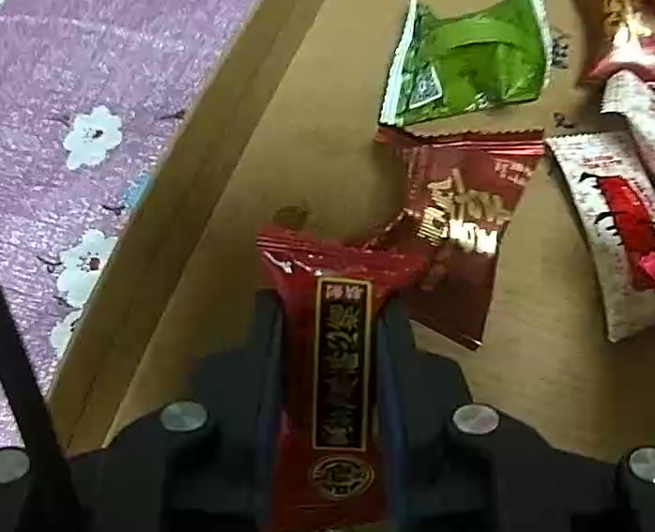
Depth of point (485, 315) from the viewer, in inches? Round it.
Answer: About 6 in.
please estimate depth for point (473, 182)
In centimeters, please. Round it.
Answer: About 16 cm.
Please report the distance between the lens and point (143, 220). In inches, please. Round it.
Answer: About 6 in.
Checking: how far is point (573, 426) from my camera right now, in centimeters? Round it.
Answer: About 17 cm.
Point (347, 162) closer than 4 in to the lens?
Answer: No.
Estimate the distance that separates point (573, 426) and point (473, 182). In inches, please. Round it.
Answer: About 3 in.
